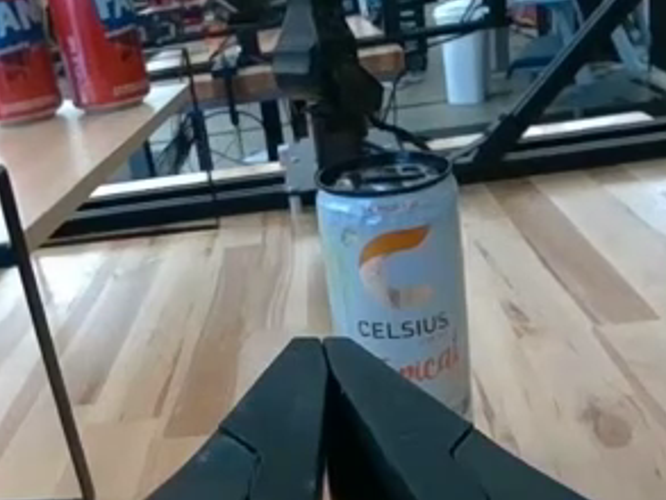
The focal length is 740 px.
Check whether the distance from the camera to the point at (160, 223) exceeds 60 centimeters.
yes
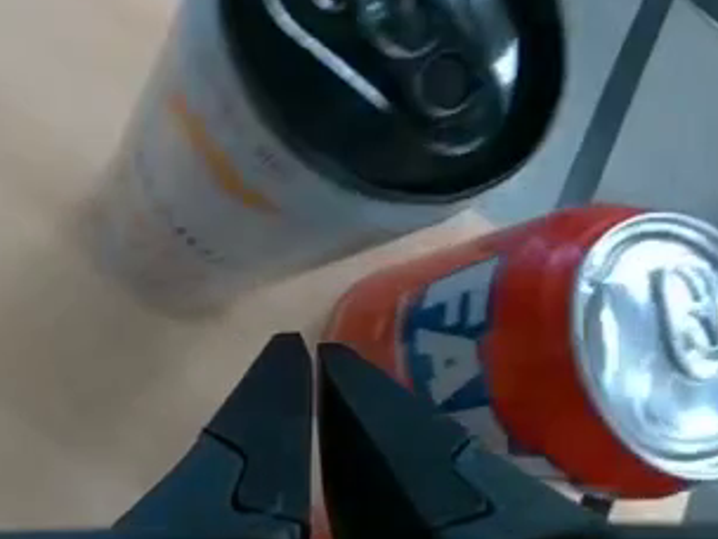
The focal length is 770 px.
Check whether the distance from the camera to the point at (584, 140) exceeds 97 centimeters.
yes
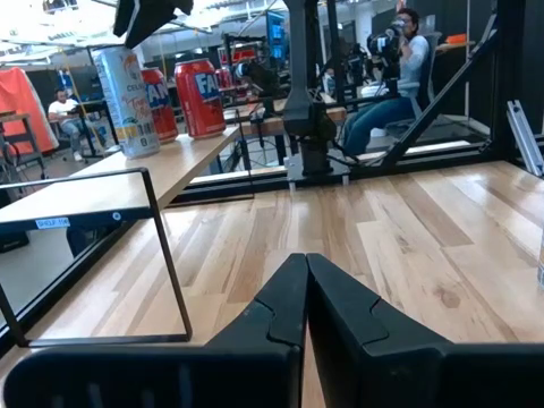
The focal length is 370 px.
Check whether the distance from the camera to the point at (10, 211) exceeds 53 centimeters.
no
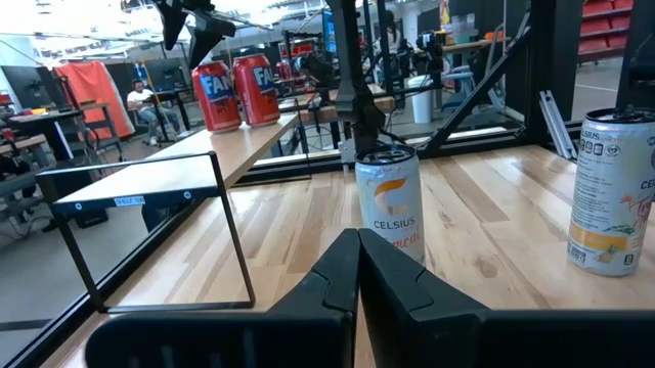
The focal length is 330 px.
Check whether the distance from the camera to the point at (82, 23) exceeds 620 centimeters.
no
